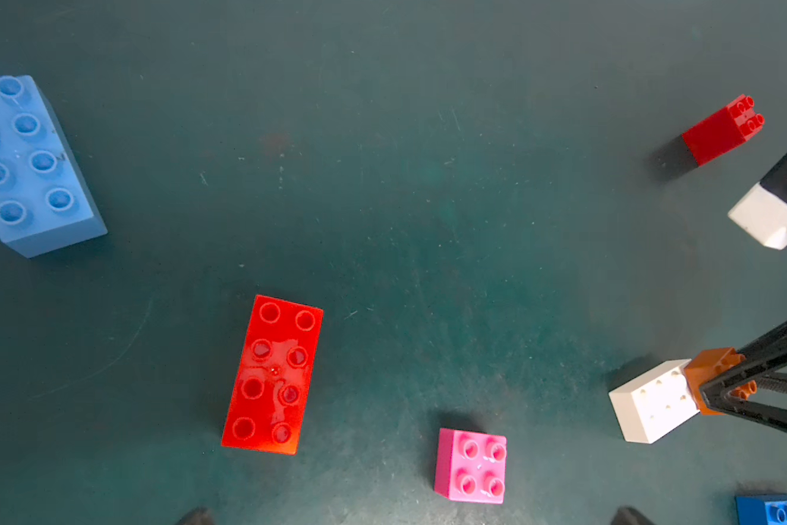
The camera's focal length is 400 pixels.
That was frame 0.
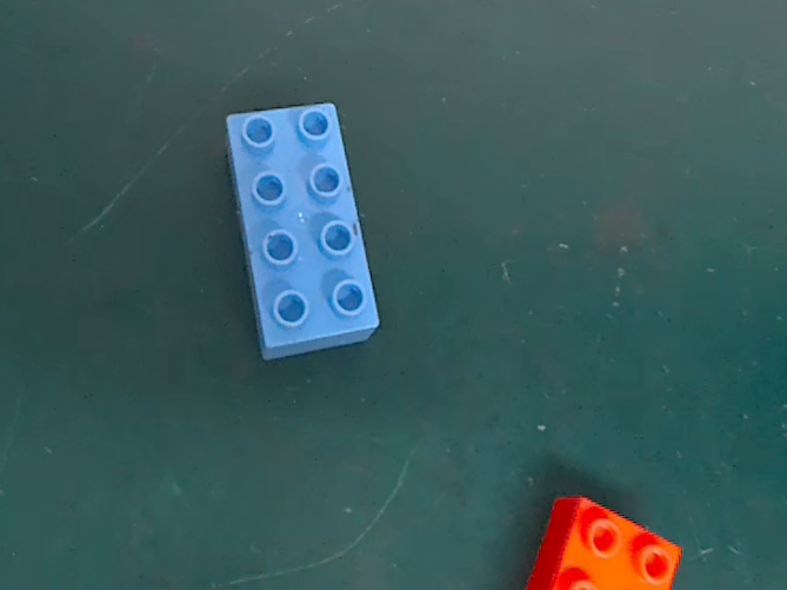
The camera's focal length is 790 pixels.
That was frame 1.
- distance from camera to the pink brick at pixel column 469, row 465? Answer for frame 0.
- Approx. 20.1 cm.
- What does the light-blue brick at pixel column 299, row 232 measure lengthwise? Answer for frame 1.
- Approx. 6.7 cm.
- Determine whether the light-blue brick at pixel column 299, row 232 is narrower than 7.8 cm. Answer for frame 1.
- Yes.
